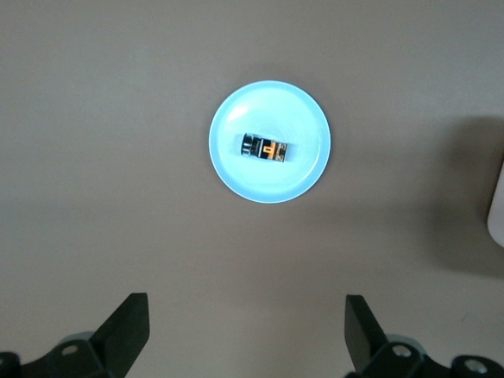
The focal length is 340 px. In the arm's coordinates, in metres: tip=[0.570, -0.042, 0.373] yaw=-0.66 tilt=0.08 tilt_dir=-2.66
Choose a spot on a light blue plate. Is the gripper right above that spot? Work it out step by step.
Light blue plate: at (274, 110)
Spot straight below the gripper: (268, 188)
Gap right in the picture ~ 0.010 m
Gap up in the picture ~ 0.123 m
Picture right, in the arm's axes = (cos(yaw), sin(yaw)) = (cos(-0.66), sin(-0.66)) = (0.790, -0.613)
Picture up, in the arm's axes = (-sin(yaw), cos(yaw)) = (0.613, 0.790)
Move = gap right * picture right + gap up * picture up = 0.010 * (0.790, -0.613) + 0.123 * (0.613, 0.790) = (0.083, 0.091) m
Goal = tip + move = (0.570, -0.042) + (0.083, 0.091) = (0.653, 0.049) m
Distance to move = sqrt(0.083**2 + 0.091**2) = 0.123 m
Lined up (within 0.02 m)? 0.123 >= 0.02, so no
